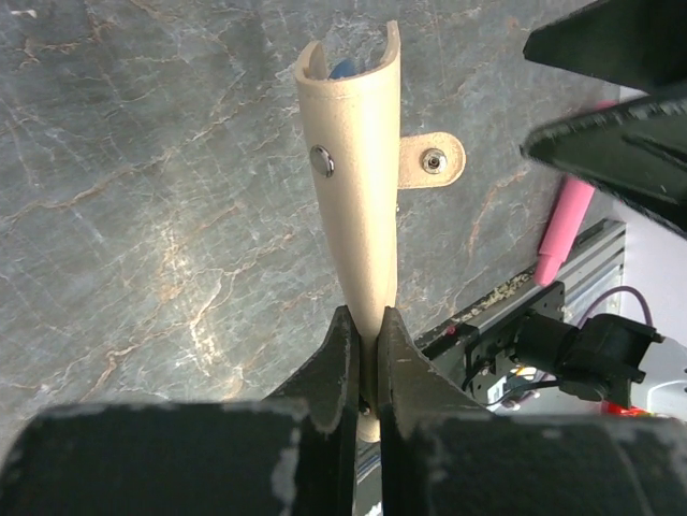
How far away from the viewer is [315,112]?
8.9 cm

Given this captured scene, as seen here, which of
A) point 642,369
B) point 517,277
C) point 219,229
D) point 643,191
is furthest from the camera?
point 517,277

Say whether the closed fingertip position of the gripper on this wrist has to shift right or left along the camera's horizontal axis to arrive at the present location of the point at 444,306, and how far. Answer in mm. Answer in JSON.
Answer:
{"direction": "right", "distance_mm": 93}

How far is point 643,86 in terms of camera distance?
221 millimetres

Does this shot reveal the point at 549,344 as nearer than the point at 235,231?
No

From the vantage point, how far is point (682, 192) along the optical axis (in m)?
0.17

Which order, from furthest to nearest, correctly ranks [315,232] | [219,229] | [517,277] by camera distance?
[517,277] → [315,232] → [219,229]

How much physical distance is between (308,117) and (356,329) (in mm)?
54

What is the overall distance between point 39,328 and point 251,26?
0.678 feet

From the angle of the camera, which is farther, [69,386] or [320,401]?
[69,386]

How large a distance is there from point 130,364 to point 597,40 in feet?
1.01

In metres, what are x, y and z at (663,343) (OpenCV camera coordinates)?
(0.310, 0.083, 0.425)

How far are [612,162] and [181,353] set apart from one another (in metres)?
0.26

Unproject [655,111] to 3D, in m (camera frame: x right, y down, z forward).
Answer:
(0.105, -0.049, 0.148)

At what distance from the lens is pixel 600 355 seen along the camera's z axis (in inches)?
17.28

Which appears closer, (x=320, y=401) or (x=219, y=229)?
(x=320, y=401)

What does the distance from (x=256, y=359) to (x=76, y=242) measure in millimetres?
139

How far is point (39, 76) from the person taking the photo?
230 millimetres

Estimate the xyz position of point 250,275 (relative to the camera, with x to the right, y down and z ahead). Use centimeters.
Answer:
(-6.2, 1.2, 32.0)

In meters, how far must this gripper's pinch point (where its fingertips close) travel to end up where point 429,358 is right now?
0.33

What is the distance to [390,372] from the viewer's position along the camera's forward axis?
0.300 ft

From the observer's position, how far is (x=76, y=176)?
0.812 feet

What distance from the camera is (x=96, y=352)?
271mm

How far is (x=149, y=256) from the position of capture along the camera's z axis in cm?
27.8

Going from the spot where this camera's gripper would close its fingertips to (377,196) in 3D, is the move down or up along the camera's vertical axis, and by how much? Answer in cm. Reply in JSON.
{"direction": "up", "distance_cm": 3.2}

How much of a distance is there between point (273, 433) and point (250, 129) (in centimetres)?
28.7

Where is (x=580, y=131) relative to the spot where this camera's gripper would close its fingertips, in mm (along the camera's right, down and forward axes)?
(76, -65, 13)
